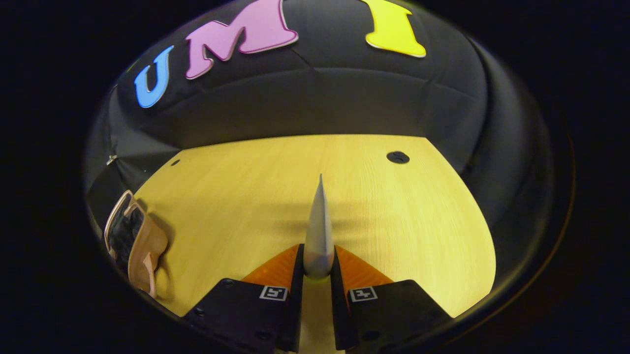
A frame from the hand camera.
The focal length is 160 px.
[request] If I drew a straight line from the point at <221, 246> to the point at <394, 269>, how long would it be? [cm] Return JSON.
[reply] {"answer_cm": 24.9}
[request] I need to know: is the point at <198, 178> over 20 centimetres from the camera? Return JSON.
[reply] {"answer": true}
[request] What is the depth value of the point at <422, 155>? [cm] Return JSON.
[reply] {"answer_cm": 31.3}
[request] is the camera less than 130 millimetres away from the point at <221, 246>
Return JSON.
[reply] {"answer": false}
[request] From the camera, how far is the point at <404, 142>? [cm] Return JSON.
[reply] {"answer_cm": 37.6}
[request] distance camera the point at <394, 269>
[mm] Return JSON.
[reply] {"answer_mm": 136}
